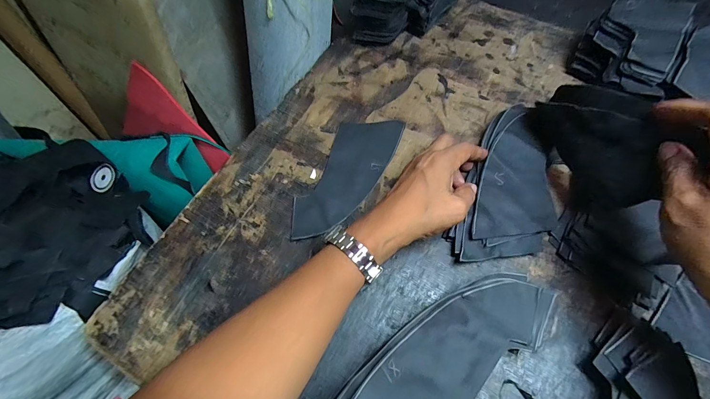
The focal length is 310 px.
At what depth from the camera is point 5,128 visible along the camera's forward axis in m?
0.53

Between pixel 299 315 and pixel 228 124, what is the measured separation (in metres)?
0.49

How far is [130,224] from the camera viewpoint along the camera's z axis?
0.42 metres

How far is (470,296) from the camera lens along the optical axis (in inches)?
9.94

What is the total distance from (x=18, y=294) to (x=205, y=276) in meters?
0.23

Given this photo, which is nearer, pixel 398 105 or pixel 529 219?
pixel 529 219

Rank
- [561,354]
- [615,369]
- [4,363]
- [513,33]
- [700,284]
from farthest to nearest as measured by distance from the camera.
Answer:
[513,33]
[4,363]
[561,354]
[615,369]
[700,284]

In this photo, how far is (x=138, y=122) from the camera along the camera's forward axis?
0.53 metres

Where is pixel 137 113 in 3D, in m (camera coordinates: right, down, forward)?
(-0.355, -0.142, 0.514)

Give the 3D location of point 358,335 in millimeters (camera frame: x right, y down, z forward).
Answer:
(3, 120, 276)

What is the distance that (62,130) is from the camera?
0.65 metres

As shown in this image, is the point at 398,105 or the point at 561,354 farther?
the point at 398,105

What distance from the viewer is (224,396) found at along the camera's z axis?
0.20 metres

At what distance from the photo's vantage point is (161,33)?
360 millimetres

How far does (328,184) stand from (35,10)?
54.4 cm

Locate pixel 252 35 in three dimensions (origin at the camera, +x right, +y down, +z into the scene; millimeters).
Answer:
(-140, -224, 429)

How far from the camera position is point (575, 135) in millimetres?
288

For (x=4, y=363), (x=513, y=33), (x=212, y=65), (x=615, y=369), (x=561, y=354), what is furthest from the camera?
(x=212, y=65)

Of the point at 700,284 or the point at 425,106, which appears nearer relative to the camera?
the point at 700,284

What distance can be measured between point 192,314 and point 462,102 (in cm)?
37.3

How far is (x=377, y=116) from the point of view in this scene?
38.0cm

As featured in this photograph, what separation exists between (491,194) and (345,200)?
0.15 meters

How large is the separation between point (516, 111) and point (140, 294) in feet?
1.41
